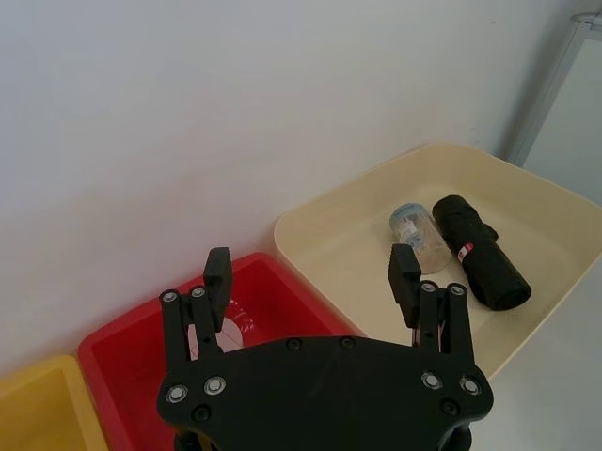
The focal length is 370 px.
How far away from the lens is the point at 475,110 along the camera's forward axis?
0.633 metres

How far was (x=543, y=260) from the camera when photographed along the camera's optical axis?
0.506 metres

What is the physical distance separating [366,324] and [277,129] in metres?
0.238

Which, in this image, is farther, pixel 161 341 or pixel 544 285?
pixel 544 285

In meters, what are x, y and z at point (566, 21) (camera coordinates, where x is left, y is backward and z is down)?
(-0.508, -0.700, -0.393)

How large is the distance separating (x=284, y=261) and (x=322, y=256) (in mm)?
132

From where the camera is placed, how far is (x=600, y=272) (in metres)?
0.532

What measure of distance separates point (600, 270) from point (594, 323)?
4.59 inches

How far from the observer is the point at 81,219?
0.253 metres

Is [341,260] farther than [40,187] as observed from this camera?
Yes

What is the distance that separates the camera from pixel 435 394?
103 millimetres

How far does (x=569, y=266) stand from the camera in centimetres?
49.4

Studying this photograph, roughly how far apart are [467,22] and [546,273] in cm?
34.1

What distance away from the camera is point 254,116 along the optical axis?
309mm

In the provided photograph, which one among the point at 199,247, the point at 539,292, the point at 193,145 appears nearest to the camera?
the point at 193,145

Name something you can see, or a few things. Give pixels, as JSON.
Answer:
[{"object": "clear jar", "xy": [419, 236]}]

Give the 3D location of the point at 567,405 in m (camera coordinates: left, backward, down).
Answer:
(-0.273, -0.374, 0.183)

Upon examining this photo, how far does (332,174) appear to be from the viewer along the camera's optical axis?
1.425ft
